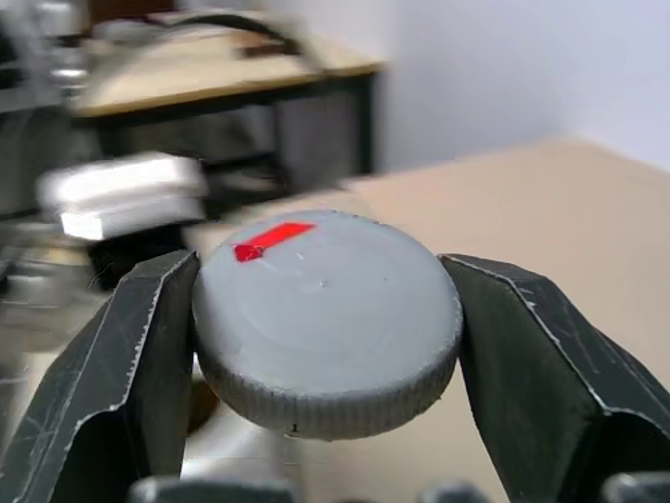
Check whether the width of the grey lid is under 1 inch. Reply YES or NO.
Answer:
NO.
